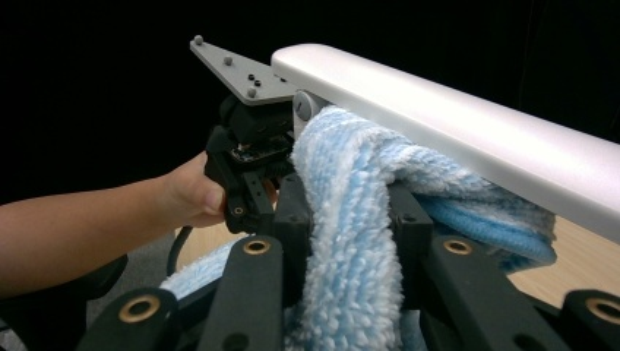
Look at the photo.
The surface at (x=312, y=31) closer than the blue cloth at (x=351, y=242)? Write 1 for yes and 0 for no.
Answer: 0
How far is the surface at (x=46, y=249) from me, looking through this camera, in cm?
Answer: 33.0 centimeters
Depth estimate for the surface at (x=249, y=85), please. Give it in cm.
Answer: 20.8 centimeters
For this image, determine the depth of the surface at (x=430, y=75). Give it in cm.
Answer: 154.3 centimeters
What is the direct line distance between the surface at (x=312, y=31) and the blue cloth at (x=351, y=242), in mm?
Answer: 1278 millimeters
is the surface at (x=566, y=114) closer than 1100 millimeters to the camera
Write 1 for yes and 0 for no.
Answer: 0
